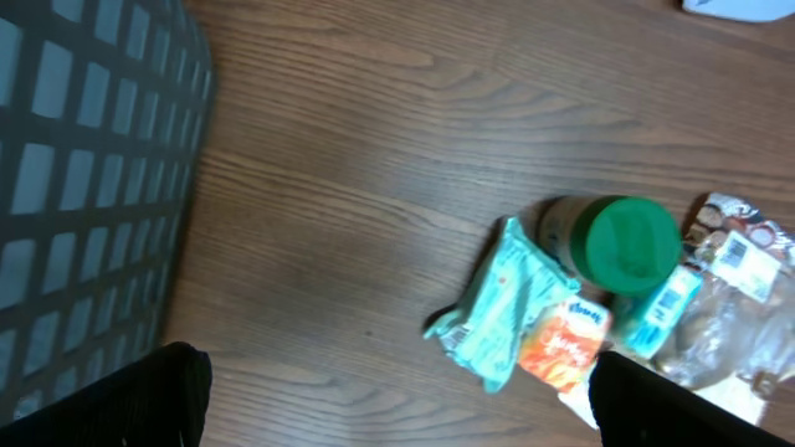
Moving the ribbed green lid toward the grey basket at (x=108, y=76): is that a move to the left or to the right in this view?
left
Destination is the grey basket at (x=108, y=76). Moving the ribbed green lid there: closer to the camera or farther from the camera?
closer
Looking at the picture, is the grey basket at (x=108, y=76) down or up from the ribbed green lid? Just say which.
up
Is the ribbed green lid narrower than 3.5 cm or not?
nope
